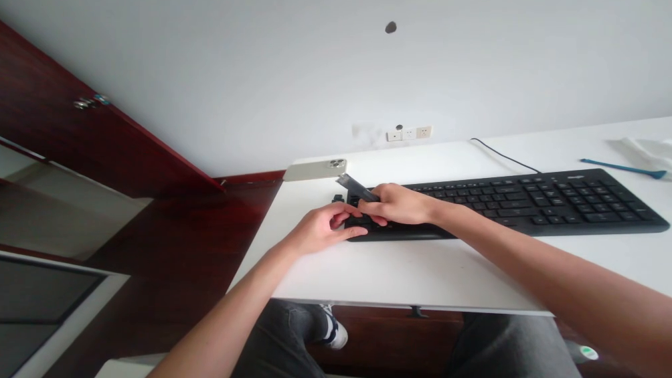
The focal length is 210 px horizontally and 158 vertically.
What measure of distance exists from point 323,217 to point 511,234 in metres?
0.243

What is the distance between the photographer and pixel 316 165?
0.542 m

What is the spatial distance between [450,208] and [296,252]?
0.758ft

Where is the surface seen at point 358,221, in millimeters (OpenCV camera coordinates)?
(40, 75, 352)

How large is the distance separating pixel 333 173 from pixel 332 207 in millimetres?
194

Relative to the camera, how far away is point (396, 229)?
32.1 centimetres

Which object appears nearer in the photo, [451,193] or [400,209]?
[400,209]

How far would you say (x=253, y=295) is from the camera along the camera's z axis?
0.276 meters

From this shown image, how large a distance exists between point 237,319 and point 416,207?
304mm

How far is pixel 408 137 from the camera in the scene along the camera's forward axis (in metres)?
1.295

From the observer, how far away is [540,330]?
0.292 metres

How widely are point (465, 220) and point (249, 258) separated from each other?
35.6 cm

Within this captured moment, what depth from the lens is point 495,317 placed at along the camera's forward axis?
32.8 centimetres

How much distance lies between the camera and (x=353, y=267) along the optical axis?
29.0 cm

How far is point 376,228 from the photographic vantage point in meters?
0.331

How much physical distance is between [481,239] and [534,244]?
0.051m

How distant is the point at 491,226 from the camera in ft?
0.733

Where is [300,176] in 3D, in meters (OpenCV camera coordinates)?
(-0.086, -0.040, 0.533)

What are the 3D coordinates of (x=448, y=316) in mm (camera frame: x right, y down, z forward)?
(441, 657, 720)
